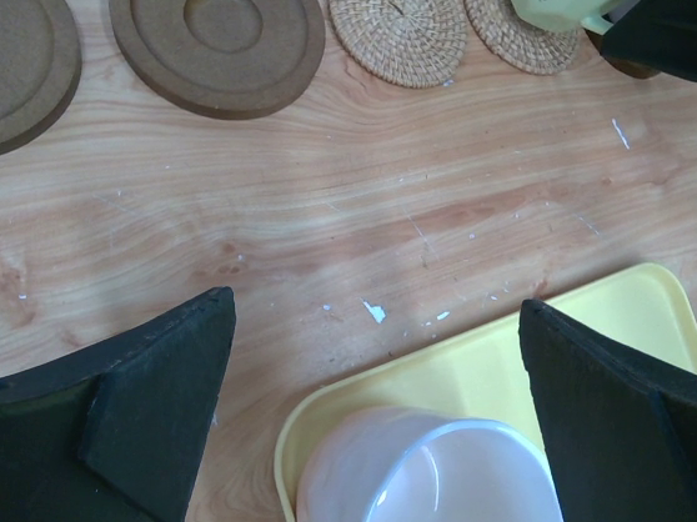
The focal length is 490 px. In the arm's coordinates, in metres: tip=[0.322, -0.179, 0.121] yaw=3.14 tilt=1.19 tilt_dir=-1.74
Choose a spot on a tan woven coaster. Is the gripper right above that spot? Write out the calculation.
Tan woven coaster: at (396, 11)
Where the gripper would land: (294, 335)
Gap right in the picture ≈ 0.048 m
Gap up in the picture ≈ 0.204 m
Picture right, in the arm's axes = (cos(yaw), sin(yaw)) = (cos(3.14), sin(3.14)) = (-1.000, 0.002)
Picture up, in the arm's axes = (-sin(yaw), cos(yaw)) = (-0.002, -1.000)
Move = gap right · picture right + gap up · picture up = 0.048 · (-1.000, 0.002) + 0.204 · (-0.002, -1.000) = (-0.048, -0.204) m
Goal = tip + move = (0.322, -0.179) + (-0.048, -0.204) = (0.274, -0.383) m
Length of the move = √((-0.048)² + (-0.204)²) = 0.210 m
Lined up (within 0.02 m)? 0.210 ≥ 0.02, so no
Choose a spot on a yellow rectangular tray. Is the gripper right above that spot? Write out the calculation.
Yellow rectangular tray: at (471, 374)
Where the gripper would land: (294, 335)
Gap right in the picture ≈ 0.104 m
Gap up in the picture ≈ -0.016 m
Picture right, in the arm's axes = (cos(yaw), sin(yaw)) = (cos(3.14), sin(3.14)) = (-1.000, 0.002)
Picture up, in the arm's axes = (-sin(yaw), cos(yaw)) = (-0.002, -1.000)
Move = gap right · picture right + gap up · picture up = 0.104 · (-1.000, 0.002) + (-0.016) · (-0.002, -1.000) = (-0.104, 0.016) m
Goal = tip + move = (0.322, -0.179) + (-0.104, 0.016) = (0.218, -0.163) m
Length of the move = √((-0.104)² + 0.016²) = 0.105 m
Lined up (within 0.02 m)? 0.105 ≥ 0.02, so no
